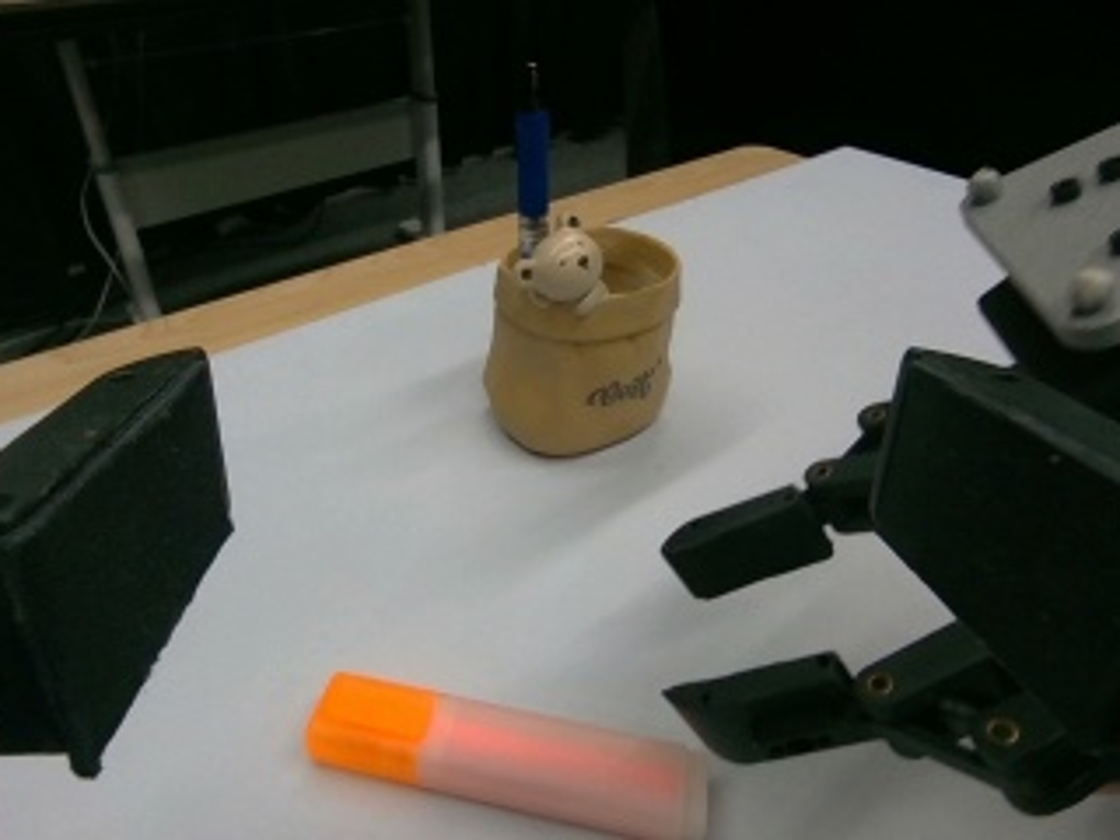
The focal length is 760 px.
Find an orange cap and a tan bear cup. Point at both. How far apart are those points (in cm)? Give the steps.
Orange cap: at (376, 712), depth ≈ 22.2 cm
Tan bear cup: at (575, 376), depth ≈ 31.3 cm
Gap in the image plane ≈ 12.4 cm
Depth gap = 31.3 − 22.2 = 9.1 cm
Distance = √(gap in the image plane² + depth gap²) = √(12.4² + 9.1²) = 15.4 cm
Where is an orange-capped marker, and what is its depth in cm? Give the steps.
Pixel: (582, 775)
Edges: (311, 714), (704, 801)
Apparent span = √((704 − 311)² + (801 − 714)²) = 403 px
Real span ≈ 11.3 cm
Depth = focal length × real span / apparent span = 760 × 11.3 / 403 = 21.3 cm
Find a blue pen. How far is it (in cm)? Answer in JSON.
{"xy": [526, 204], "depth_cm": 28.9}
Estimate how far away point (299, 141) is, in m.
1.75
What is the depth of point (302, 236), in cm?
214.9
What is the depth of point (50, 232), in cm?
155.7
